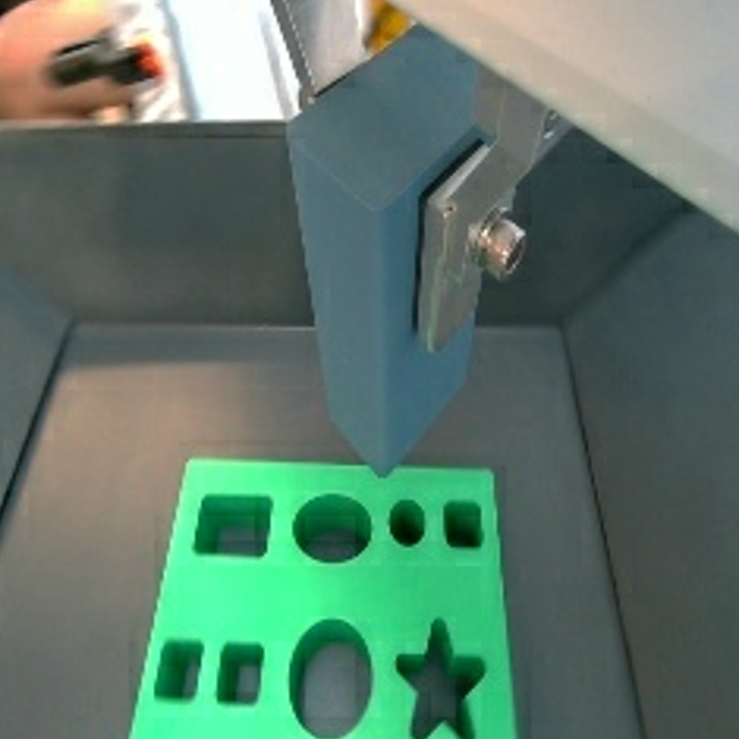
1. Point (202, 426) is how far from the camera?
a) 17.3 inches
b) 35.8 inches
a
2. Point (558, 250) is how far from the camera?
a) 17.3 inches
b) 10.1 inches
a
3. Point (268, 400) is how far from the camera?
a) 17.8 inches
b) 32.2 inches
a
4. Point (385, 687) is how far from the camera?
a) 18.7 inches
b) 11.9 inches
b
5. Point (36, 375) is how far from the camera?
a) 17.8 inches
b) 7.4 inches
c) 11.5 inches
a
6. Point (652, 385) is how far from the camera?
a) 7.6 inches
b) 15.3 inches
b
